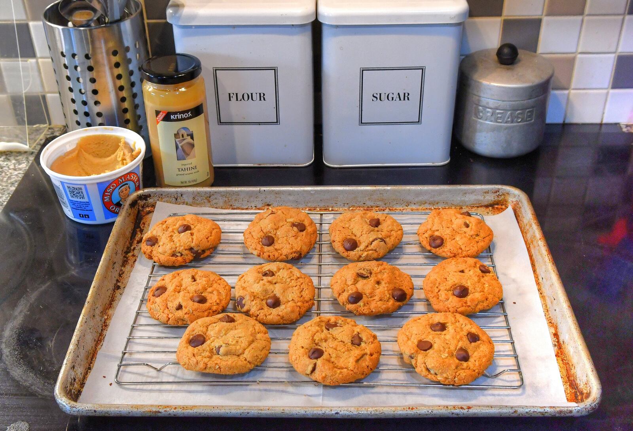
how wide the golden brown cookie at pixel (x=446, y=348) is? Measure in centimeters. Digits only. 9
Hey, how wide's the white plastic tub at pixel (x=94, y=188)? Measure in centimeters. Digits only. 10
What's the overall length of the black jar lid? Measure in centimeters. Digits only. 6
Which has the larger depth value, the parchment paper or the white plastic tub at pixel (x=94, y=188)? white plastic tub
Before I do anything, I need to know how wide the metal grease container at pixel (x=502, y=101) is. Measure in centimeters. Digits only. 13
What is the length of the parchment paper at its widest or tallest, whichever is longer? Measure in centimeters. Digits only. 41
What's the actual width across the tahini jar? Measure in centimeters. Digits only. 6
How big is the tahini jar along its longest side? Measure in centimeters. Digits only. 14
